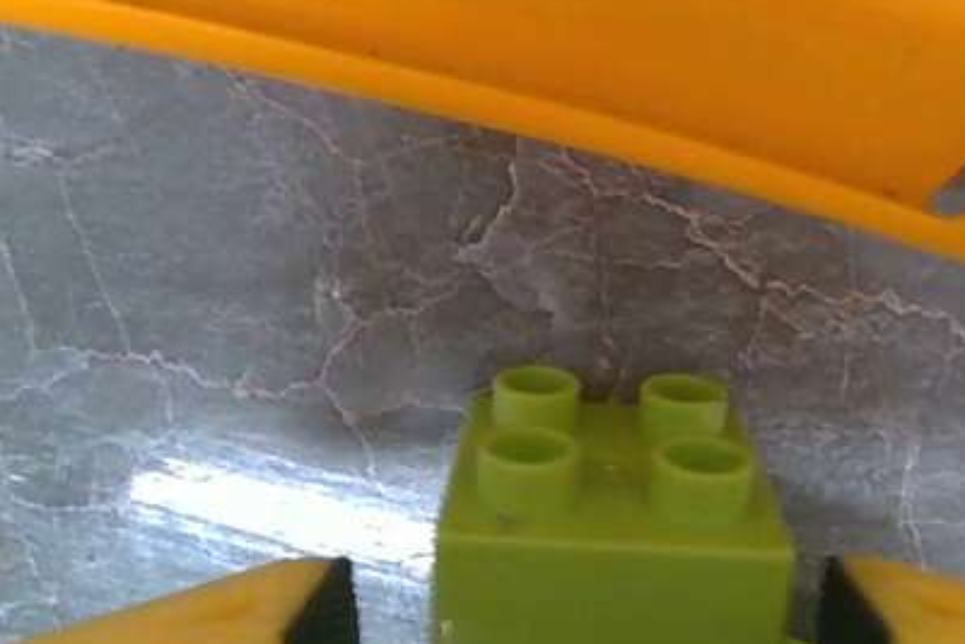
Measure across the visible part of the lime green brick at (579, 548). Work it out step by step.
Actual size: about 3.2 cm
Edge pixels: (437, 541), (793, 560)
Apparent size = sqrt((793 - 437)^2 + (560 - 541)^2) = 357 px
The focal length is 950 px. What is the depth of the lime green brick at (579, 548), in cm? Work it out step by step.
Depth = focal length * actual size / apparent size = 950 * 3.2 / 357 = 8.5 cm
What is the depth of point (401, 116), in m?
0.103
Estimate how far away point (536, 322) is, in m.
0.109
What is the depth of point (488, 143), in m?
0.104
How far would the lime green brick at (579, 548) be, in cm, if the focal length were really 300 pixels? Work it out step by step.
Depth = focal length * actual size / apparent size = 300 * 3.2 / 357 = 2.7 cm
